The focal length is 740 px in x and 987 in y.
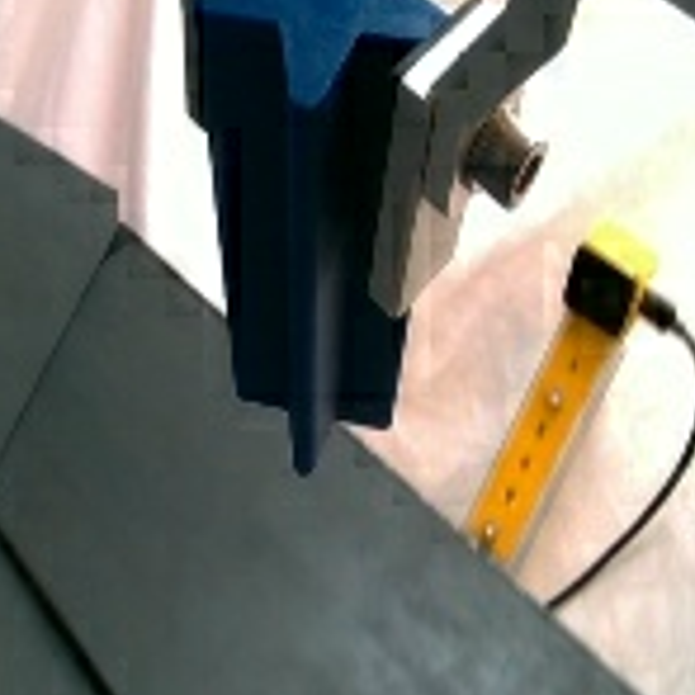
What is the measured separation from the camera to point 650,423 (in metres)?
0.536

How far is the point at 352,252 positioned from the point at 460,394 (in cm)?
45.1

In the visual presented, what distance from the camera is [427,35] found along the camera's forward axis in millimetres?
117

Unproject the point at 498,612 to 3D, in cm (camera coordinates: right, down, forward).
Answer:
(8.6, 11.5, 44.3)

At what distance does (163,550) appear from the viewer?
1.435ft

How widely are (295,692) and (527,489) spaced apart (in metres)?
0.201

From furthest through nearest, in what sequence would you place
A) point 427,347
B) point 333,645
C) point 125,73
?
1. point 125,73
2. point 427,347
3. point 333,645

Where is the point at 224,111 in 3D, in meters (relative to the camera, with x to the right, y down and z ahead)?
(-0.021, -0.030, 0.122)

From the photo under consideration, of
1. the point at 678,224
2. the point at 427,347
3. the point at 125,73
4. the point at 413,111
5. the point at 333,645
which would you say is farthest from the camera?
the point at 125,73

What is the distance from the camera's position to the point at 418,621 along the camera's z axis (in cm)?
43.2

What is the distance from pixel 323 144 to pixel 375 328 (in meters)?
0.040

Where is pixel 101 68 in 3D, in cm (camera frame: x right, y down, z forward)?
(-26.2, -22.4, 76.0)

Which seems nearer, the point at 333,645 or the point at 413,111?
the point at 413,111

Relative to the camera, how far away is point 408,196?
11.1cm

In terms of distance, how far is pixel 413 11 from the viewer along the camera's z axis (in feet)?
0.395

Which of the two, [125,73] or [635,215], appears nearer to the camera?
[635,215]

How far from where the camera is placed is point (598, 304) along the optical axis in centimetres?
49.9

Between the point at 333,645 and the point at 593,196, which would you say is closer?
the point at 333,645

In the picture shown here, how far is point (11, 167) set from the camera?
505mm

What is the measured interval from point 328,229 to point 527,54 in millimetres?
39

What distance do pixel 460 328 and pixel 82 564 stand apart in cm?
30.7

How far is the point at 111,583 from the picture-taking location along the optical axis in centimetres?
42.2

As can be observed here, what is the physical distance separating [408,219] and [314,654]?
0.333 metres
